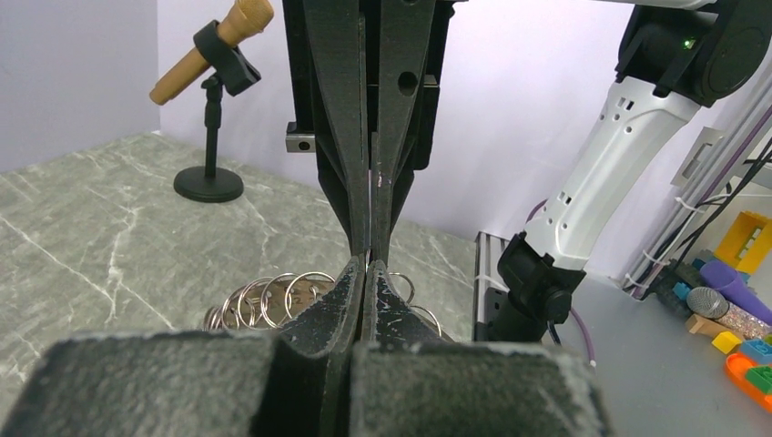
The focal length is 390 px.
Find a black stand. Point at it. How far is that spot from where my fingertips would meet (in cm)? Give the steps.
Where the fingertips would meet: pixel (368, 267), depth ≈ 14.9 cm
Black stand: pixel (208, 184), depth ≈ 65.4 cm
Forward = object depth − fingertip depth = 65.4 − 14.9 = 50.5 cm
Right of the fingertips ≈ -28.9 cm
Down from the fingertips ≈ -7.9 cm
Distance = √(forward² + right² + down²) = √(50.5² + (-28.9)² + (-7.9)²) = 58.7 cm
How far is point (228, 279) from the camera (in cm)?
49.6
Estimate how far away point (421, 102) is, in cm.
18.1
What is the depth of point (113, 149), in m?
0.70
